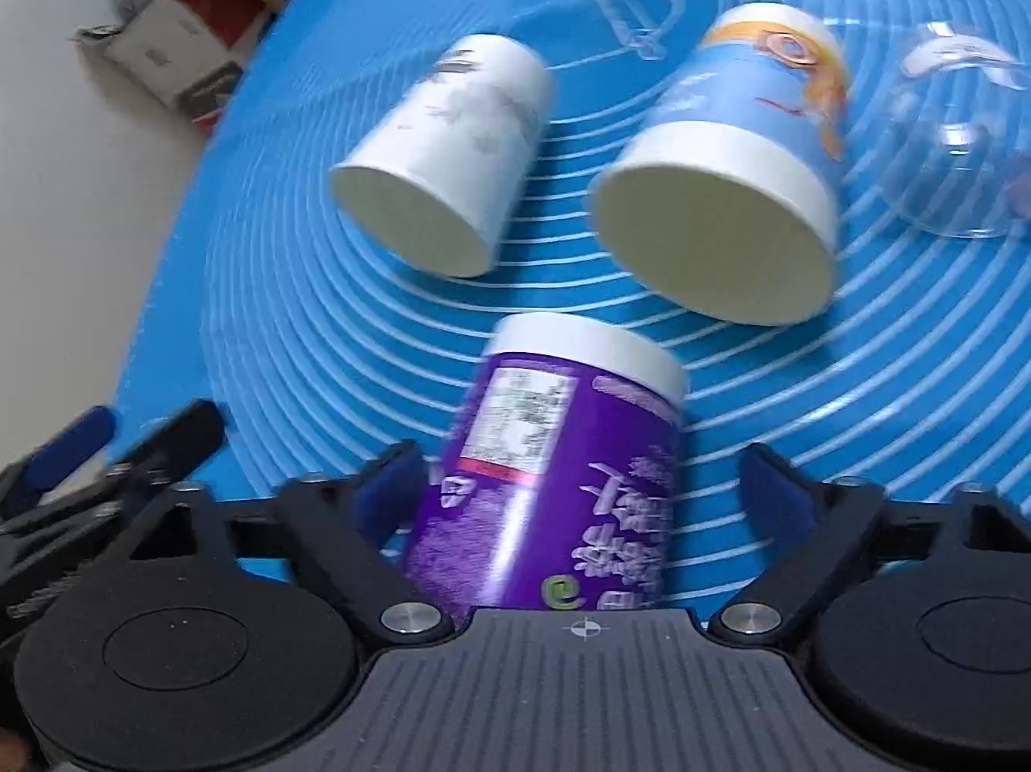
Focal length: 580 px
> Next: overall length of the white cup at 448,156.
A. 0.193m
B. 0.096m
B
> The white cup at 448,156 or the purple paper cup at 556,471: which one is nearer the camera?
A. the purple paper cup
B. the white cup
A
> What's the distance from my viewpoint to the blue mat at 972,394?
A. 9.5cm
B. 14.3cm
B
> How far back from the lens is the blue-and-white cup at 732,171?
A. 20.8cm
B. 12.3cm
B
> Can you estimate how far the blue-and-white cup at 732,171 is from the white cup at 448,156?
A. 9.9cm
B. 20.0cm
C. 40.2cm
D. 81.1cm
A
